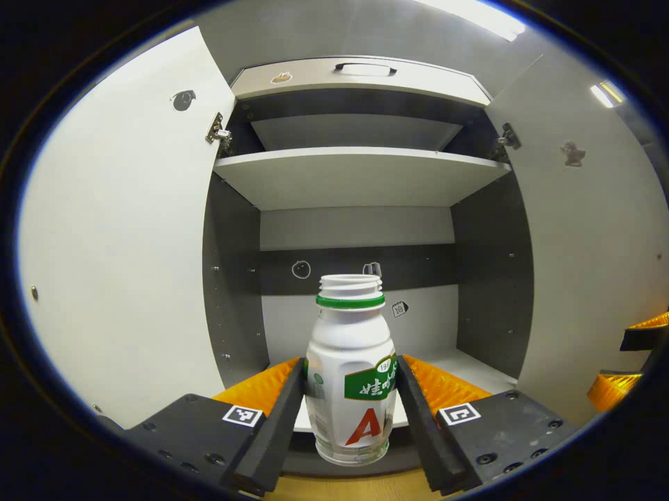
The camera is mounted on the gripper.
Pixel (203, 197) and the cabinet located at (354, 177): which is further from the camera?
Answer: the cabinet located at (354, 177)
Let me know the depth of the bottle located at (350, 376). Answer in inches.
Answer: 3.8 in
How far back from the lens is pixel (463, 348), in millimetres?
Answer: 455 mm
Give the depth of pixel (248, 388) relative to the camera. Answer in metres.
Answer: 0.092 m
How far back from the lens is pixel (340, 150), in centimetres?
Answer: 27.7 cm
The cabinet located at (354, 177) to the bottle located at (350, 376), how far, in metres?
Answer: 0.336 m
